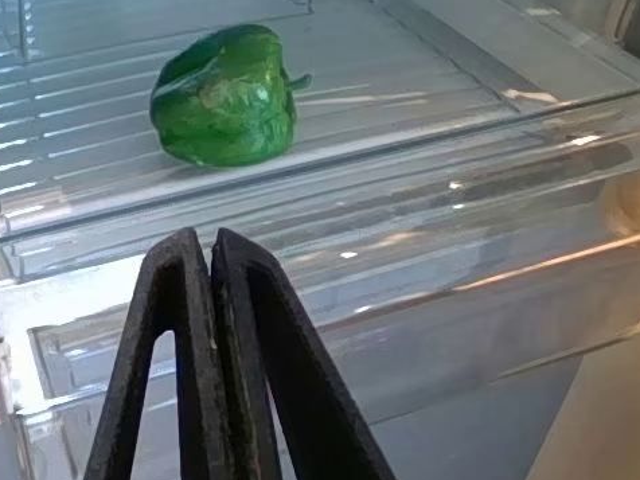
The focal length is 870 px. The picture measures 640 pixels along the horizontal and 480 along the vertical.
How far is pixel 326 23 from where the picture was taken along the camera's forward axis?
73.6 cm

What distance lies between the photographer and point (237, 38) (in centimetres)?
52.2

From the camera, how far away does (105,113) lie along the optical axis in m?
0.566

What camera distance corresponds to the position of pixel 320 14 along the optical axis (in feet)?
2.447

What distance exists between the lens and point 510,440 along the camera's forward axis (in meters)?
0.869

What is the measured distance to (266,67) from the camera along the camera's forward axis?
0.517m

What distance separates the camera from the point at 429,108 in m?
0.666

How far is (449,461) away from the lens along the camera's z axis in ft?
2.745
